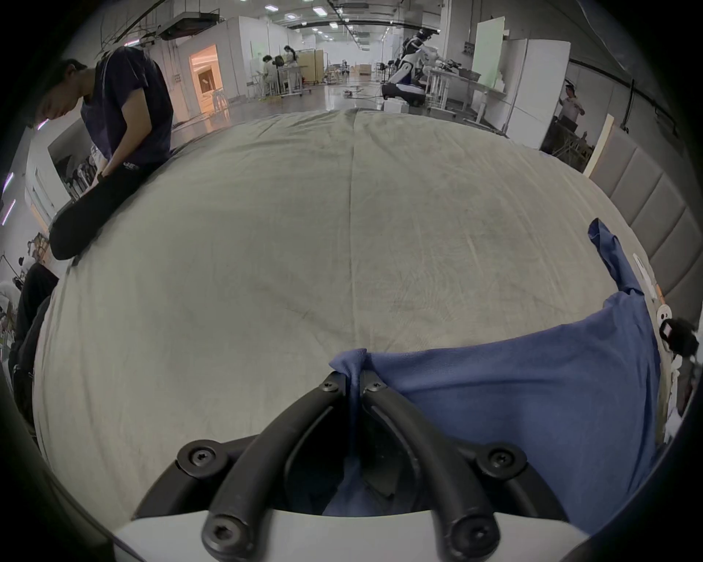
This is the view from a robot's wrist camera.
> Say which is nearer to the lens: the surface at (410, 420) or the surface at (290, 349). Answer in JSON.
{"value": "surface at (410, 420)"}
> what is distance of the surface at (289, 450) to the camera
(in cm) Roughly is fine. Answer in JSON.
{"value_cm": 5}
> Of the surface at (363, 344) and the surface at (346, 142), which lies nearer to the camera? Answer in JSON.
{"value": "surface at (363, 344)"}
